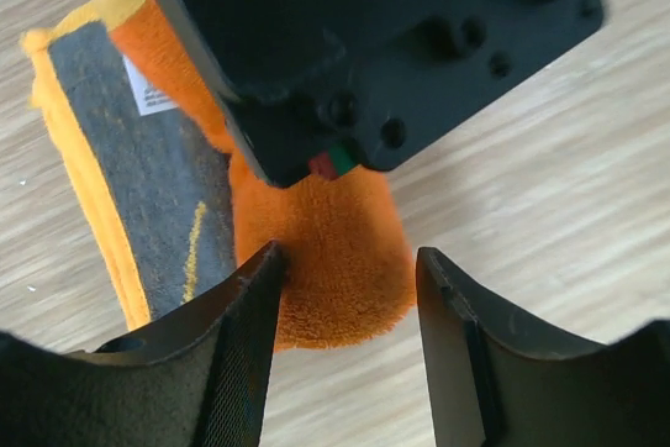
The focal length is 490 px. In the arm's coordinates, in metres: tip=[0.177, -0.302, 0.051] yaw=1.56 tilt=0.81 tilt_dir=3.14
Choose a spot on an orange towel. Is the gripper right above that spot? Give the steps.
Orange towel: at (351, 288)
Where the gripper would land: (353, 257)
Error right in the image: about 0.000 m
Error up in the image: about -0.010 m
Image right, in the arm's axes = (cos(yaw), sin(yaw)) = (cos(1.56), sin(1.56)) = (0.011, 1.000)
Image up, in the arm's axes = (-sin(yaw), cos(yaw)) = (-1.000, 0.011)
Move = error right * image right + error up * image up = 0.000 * (0.011, 1.000) + (-0.010) * (-1.000, 0.011) = (0.010, 0.000) m
Target = tip + move = (0.177, -0.302) + (0.010, 0.000) = (0.187, -0.302) m
Length of the move = sqrt(0.010^2 + 0.000^2) = 0.010 m
Lined up (within 0.02 m)? 0.010 < 0.02, so yes
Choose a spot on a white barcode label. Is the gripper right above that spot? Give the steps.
White barcode label: at (149, 101)
Where the gripper would land: (353, 257)
Error right in the image: about -0.072 m
Error up in the image: about 0.050 m
Image right, in the arm's axes = (cos(yaw), sin(yaw)) = (cos(1.56), sin(1.56)) = (0.011, 1.000)
Image up, in the arm's axes = (-sin(yaw), cos(yaw)) = (-1.000, 0.011)
Move = error right * image right + error up * image up = -0.072 * (0.011, 1.000) + 0.050 * (-1.000, 0.011) = (-0.051, -0.071) m
Target = tip + move = (0.177, -0.302) + (-0.051, -0.071) = (0.126, -0.373) m
Length of the move = sqrt((-0.051)^2 + (-0.071)^2) = 0.087 m
Lined up (within 0.02 m)? 0.087 >= 0.02, so no
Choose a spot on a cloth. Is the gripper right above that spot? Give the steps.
Cloth: at (158, 204)
Where the gripper would land: (353, 257)
Error right in the image: about -0.070 m
Error up in the image: about 0.014 m
Image right, in the arm's axes = (cos(yaw), sin(yaw)) = (cos(1.56), sin(1.56)) = (0.011, 1.000)
Image up, in the arm's axes = (-sin(yaw), cos(yaw)) = (-1.000, 0.011)
Move = error right * image right + error up * image up = -0.070 * (0.011, 1.000) + 0.014 * (-1.000, 0.011) = (-0.015, -0.070) m
Target = tip + move = (0.177, -0.302) + (-0.015, -0.070) = (0.162, -0.372) m
Length of the move = sqrt((-0.015)^2 + (-0.070)^2) = 0.072 m
Lined up (within 0.02 m)? 0.072 >= 0.02, so no
